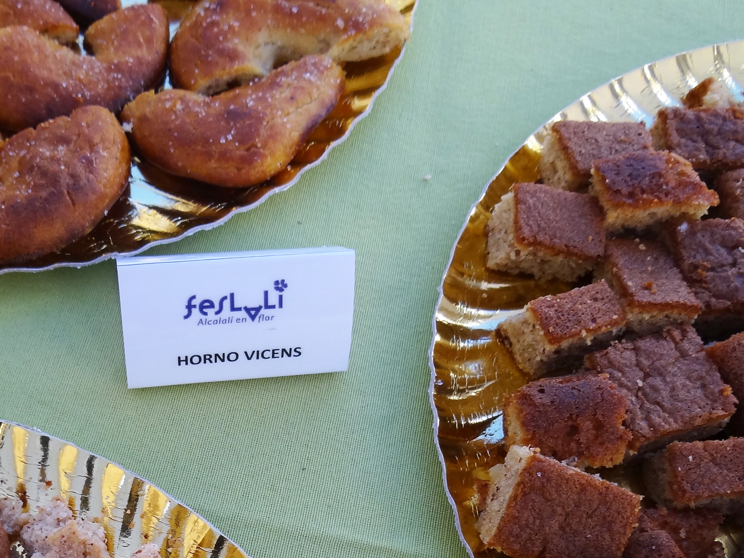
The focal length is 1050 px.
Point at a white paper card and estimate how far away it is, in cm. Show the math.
Location: (236, 314)
Edge pixels: (123, 324), (354, 303)
Size in the image = √((354 − 123)² + (324 − 303)²) = 232 px
Actual size ≈ 8.5 cm
Depth = focal length × actual size / size in the image = 1050 × 8.5 / 232 = 38.5 cm
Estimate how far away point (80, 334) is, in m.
0.42
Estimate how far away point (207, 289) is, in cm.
37.0
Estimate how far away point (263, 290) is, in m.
0.37
